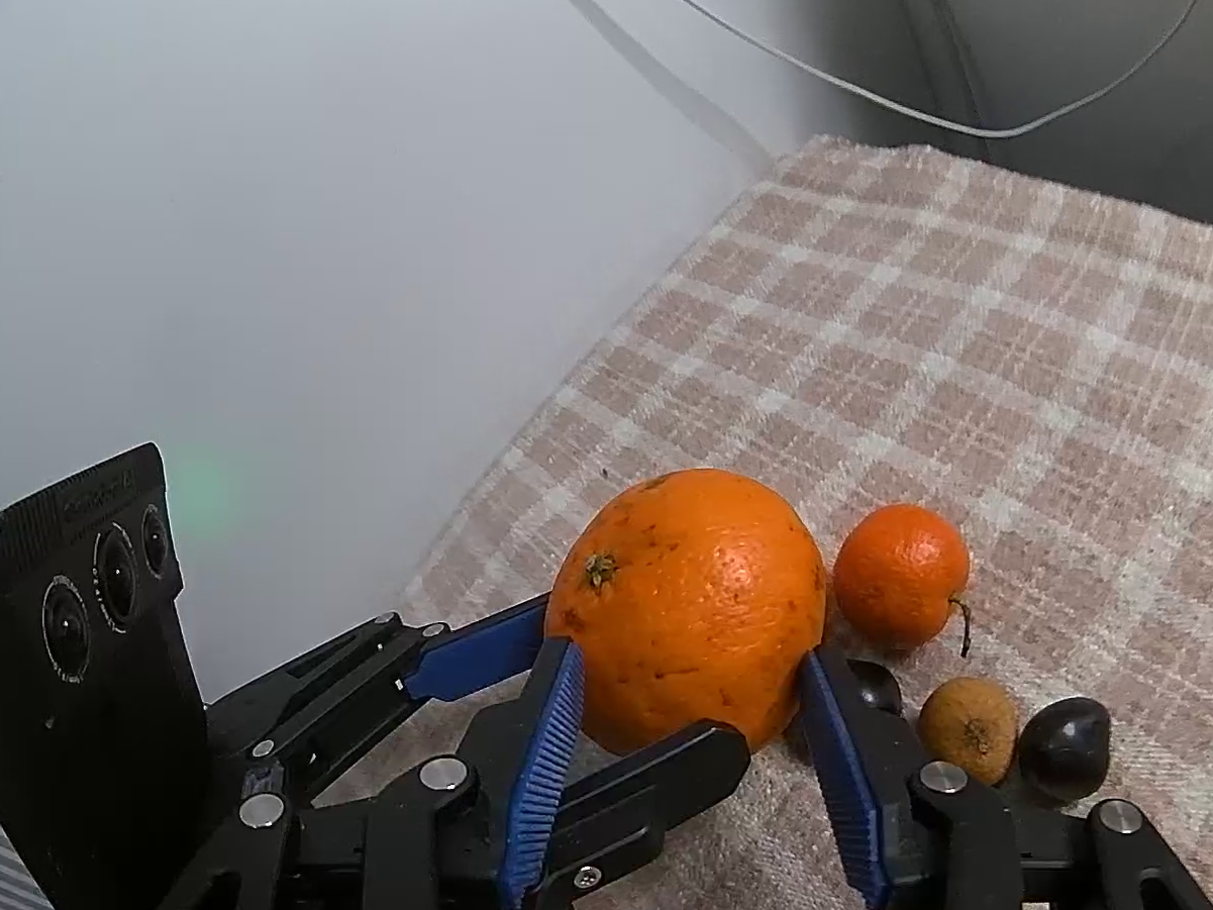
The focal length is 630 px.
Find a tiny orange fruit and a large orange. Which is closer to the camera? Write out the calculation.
Tiny orange fruit: at (902, 566), depth ≈ 14.4 cm
Large orange: at (689, 593), depth ≈ 11.9 cm
Depths: 11.9 < 14.4
Answer: large orange
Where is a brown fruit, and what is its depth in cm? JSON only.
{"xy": [970, 720], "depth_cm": 12.6}
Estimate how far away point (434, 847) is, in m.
0.063
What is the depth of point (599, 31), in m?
0.233
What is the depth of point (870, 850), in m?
0.067
